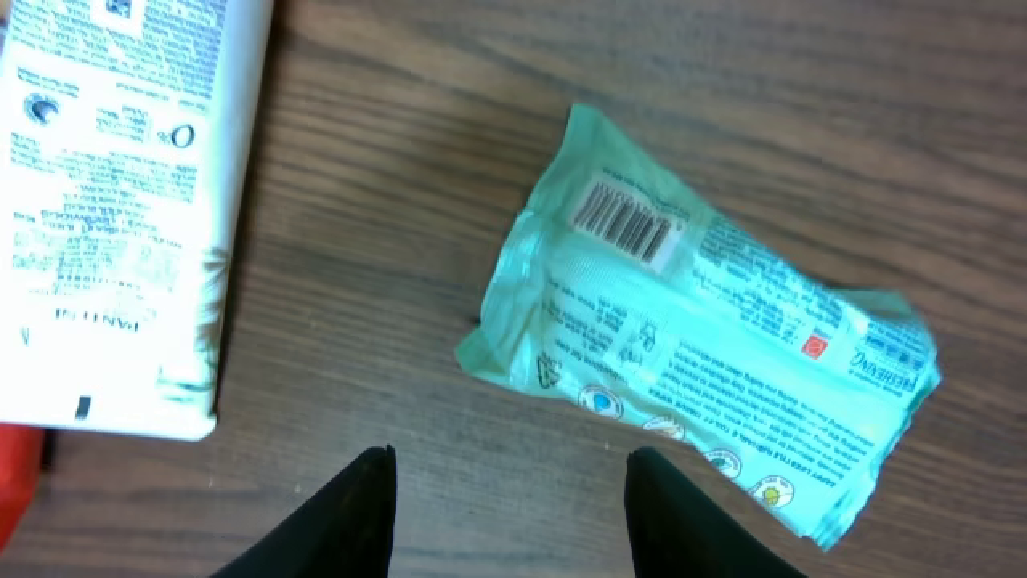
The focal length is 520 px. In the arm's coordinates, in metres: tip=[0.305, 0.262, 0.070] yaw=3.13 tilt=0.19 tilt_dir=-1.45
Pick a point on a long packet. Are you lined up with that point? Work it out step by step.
Long packet: at (130, 73)
Where the gripper would land: (515, 353)
Error right in the picture ≈ -0.089 m
Error up in the picture ≈ 0.076 m
Picture right, in the arm's axes = (cos(yaw), sin(yaw)) = (cos(3.13), sin(3.13)) = (-1.000, 0.012)
Picture up, in the arm's axes = (-sin(yaw), cos(yaw)) = (-0.012, -1.000)
Move = error right × picture right + error up × picture up = -0.089 × (-1.000, 0.012) + 0.076 × (-0.012, -1.000) = (0.088, -0.077) m
Goal = tip + move = (0.305, 0.262) + (0.088, -0.077) = (0.393, 0.185) m
Length of the move = √(0.088² + (-0.077)²) = 0.117 m
Lined up (within 0.02 m)? 0.117 ≥ 0.02, so no
